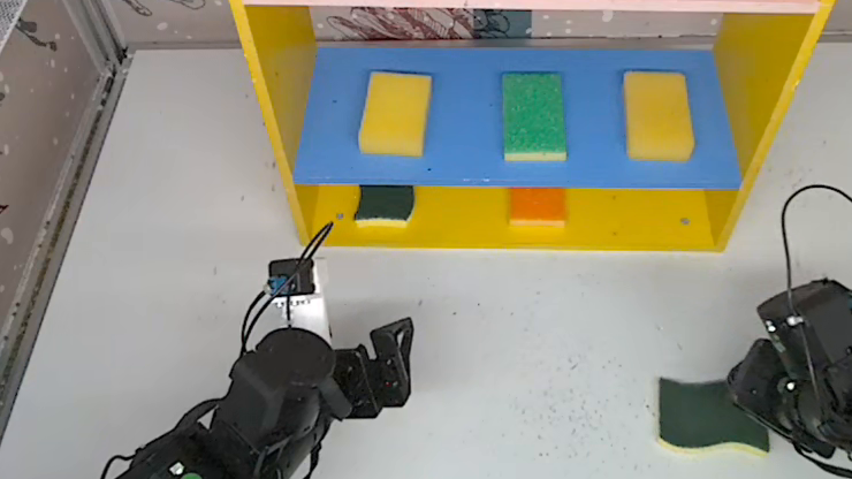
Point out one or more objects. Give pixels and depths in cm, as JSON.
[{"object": "dark green wavy sponge", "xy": [375, 200], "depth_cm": 102.7}, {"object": "orange sponge", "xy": [530, 206], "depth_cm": 102.5}, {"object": "yellow shelf unit", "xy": [469, 55], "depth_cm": 127.1}]
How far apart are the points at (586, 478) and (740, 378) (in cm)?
20.2
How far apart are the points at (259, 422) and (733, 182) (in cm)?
56.2
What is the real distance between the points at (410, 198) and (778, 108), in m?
0.445
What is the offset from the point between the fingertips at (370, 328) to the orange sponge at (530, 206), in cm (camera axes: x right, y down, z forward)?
17.1, -9.4, 21.8
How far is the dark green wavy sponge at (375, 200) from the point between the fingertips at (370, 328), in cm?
24.2
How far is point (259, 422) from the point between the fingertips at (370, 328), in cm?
23.6
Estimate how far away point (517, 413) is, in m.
0.883
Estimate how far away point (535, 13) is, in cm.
124.9
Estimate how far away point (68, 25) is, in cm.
118.4
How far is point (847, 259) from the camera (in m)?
1.005
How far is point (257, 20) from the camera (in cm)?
73.6
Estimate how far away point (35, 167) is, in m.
1.148
